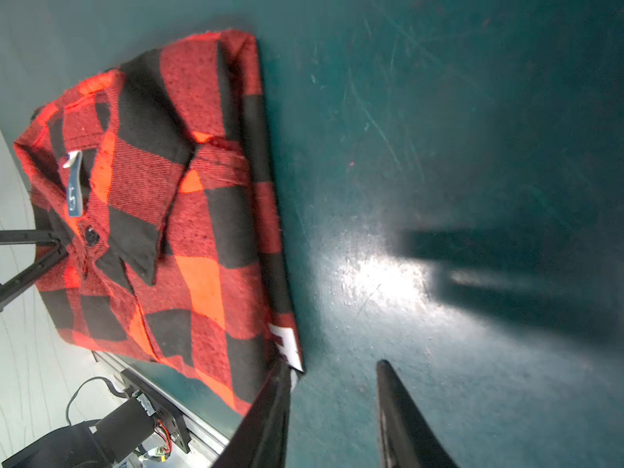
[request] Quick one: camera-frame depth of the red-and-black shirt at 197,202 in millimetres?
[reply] Seen from the camera, the red-and-black shirt at 197,202 lies at a depth of 141 millimeters.
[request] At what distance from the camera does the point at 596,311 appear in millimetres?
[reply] The point at 596,311 has a depth from the camera of 80 millimeters.
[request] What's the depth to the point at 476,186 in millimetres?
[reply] The camera is separated from the point at 476,186 by 89 millimeters.
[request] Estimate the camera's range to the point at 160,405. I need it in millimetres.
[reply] The depth of the point at 160,405 is 392 millimeters.
